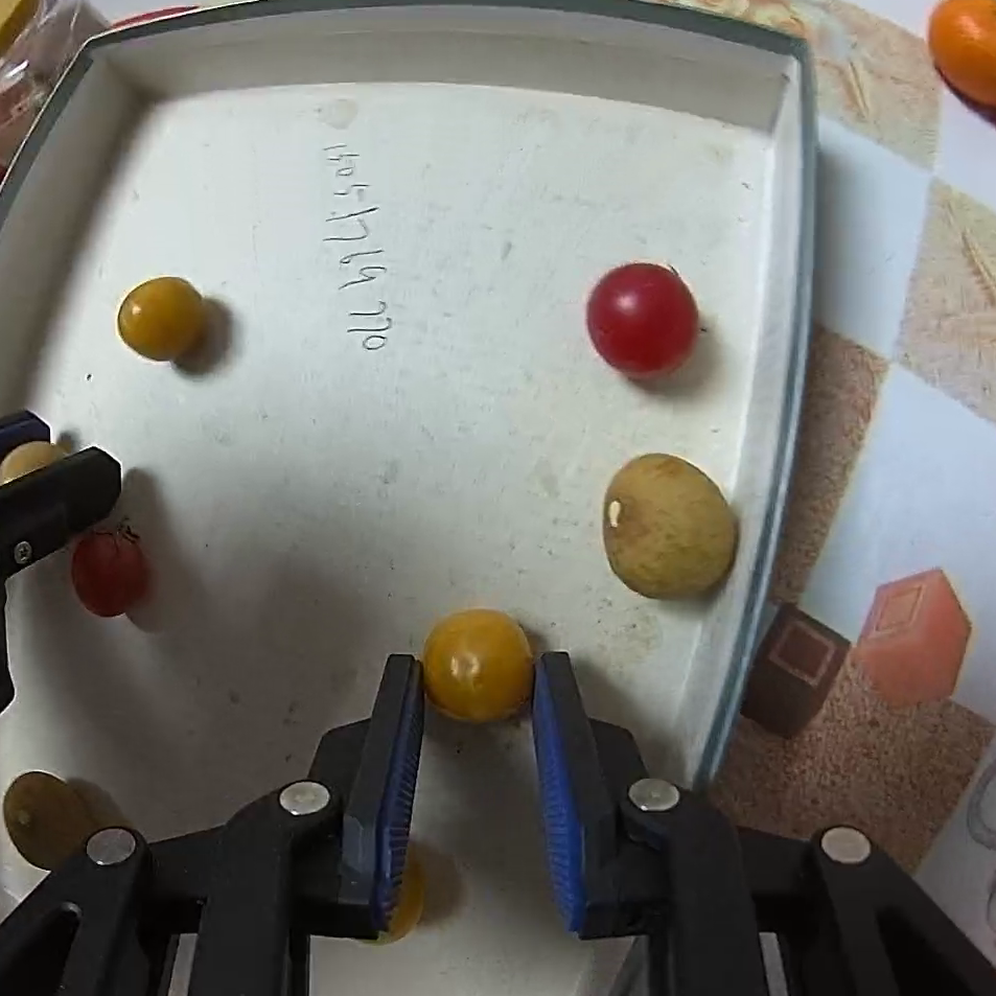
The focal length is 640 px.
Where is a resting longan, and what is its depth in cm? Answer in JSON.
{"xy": [667, 523], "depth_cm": 10.7}
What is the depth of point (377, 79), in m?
0.151
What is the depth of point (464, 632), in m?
0.118
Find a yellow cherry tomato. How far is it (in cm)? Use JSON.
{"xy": [478, 665], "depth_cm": 11.5}
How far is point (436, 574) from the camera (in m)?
0.135
